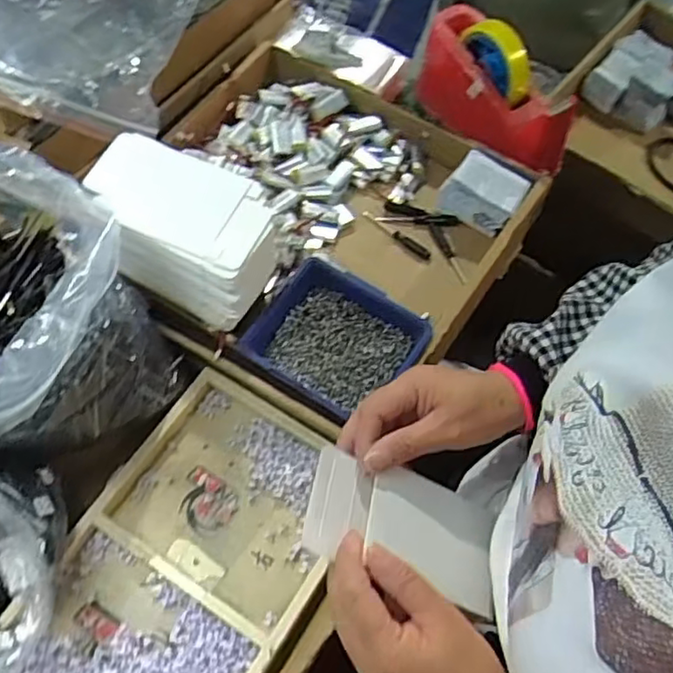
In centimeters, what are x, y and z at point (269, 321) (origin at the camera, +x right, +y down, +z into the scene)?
(-6.2, -1.4, 60.7)

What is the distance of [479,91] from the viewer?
0.695 metres

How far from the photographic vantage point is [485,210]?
684 mm

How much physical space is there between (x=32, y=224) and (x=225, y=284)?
177 millimetres

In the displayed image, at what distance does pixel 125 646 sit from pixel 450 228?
0.501 meters

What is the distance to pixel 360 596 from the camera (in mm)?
359

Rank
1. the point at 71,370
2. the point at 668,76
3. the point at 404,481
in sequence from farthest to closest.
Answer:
the point at 668,76 > the point at 71,370 > the point at 404,481

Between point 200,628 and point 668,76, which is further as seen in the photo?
point 668,76

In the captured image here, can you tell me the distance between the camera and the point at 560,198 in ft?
2.834

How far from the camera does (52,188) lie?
0.514 m

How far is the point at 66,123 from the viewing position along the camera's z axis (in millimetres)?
602

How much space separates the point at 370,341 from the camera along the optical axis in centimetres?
62.0

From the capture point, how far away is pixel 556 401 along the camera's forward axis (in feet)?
1.107

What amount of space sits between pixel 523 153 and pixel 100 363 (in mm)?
468

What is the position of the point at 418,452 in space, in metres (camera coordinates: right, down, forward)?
(0.051, 0.072, 0.409)

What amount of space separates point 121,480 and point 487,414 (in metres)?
0.329

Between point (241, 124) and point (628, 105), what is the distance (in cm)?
59.0

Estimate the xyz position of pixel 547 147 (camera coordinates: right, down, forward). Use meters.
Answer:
(0.218, -0.195, 0.677)

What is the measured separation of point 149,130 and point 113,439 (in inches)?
11.48

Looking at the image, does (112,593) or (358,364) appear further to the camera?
(358,364)

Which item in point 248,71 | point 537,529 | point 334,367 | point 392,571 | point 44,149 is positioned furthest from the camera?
point 248,71

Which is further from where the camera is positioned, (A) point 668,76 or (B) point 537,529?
(A) point 668,76

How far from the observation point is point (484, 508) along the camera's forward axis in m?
0.460
